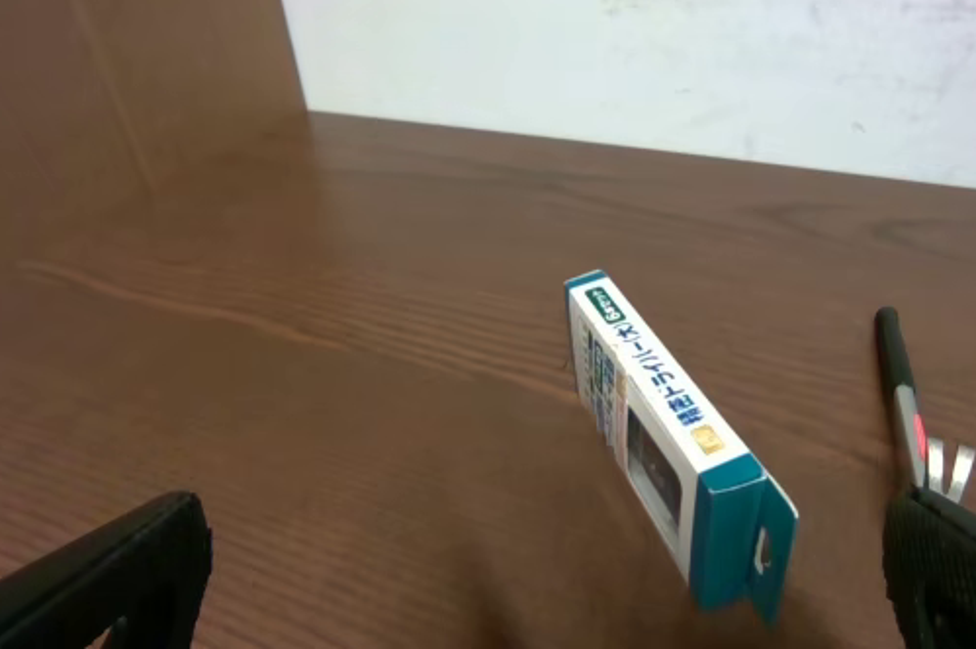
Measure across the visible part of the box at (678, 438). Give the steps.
Physical span ≈ 15.7 cm
Edges: (585, 275), (775, 608)
Span in the image = √((775 - 585)² + (608 - 275)²) = 383 px
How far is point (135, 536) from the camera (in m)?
0.07
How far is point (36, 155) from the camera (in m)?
0.47
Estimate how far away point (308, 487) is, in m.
0.30
